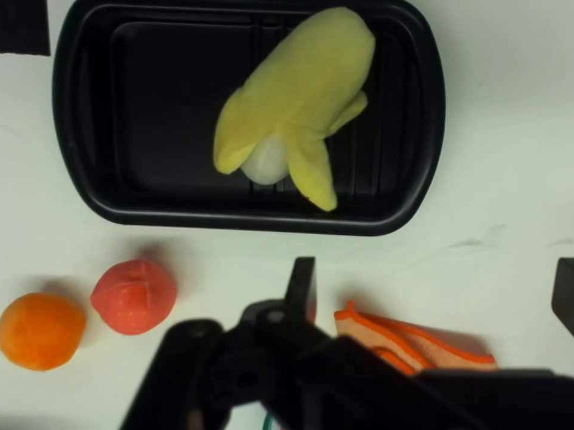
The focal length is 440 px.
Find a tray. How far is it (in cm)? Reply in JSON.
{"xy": [170, 108], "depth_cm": 31.4}
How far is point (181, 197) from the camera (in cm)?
32.2
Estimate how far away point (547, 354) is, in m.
0.35
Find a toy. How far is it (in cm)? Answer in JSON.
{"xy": [308, 77], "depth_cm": 24.7}
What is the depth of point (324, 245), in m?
0.33
